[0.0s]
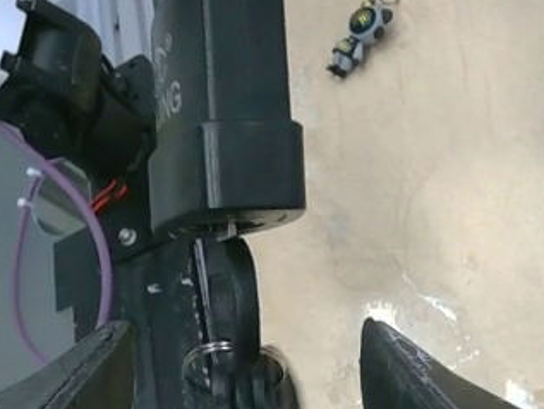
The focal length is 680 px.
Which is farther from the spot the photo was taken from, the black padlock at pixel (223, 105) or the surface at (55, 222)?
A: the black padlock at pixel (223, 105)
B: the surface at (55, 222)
B
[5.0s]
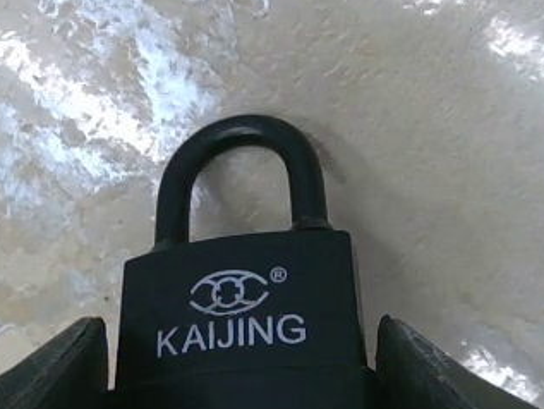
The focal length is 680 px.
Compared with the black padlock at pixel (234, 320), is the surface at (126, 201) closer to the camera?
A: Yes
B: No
B
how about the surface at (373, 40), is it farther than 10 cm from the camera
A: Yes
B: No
A
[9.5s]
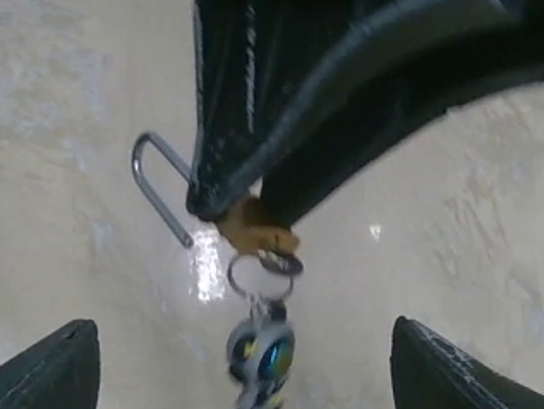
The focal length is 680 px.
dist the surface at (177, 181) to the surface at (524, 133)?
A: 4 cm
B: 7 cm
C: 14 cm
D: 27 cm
D
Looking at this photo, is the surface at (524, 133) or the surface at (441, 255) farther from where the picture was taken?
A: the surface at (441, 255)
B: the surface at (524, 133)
B
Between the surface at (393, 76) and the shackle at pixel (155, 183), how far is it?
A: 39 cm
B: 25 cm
B
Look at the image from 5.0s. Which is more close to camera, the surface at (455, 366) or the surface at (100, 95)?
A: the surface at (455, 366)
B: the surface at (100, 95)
A
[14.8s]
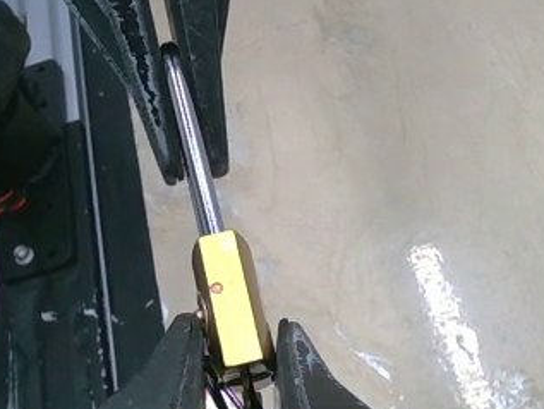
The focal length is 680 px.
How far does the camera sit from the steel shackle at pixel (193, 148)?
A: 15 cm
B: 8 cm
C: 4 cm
A
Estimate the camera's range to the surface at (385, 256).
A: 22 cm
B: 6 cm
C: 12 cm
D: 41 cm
D
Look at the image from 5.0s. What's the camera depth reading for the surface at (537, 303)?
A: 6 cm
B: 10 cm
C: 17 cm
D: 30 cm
C
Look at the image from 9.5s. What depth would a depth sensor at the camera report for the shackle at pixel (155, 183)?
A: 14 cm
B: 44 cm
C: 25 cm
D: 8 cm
B
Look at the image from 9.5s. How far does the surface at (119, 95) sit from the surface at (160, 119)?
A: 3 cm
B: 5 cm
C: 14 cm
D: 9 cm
A
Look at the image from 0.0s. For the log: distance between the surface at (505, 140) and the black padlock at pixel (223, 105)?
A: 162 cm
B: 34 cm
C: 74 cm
B
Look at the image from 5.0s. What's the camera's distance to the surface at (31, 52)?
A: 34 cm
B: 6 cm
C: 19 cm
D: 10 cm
C
